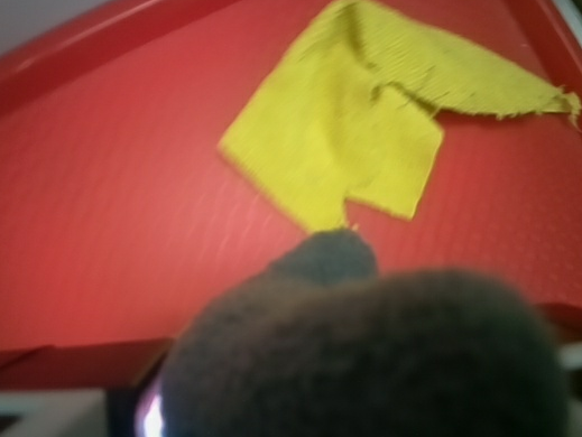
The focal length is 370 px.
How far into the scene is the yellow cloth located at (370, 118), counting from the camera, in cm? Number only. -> 17.5
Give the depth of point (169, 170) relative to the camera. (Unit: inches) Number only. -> 7.1
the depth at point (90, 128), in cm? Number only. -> 18.0
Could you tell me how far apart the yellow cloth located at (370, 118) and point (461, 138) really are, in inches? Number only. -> 2.2
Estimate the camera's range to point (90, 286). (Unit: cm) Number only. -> 17.3
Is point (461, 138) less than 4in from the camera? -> No
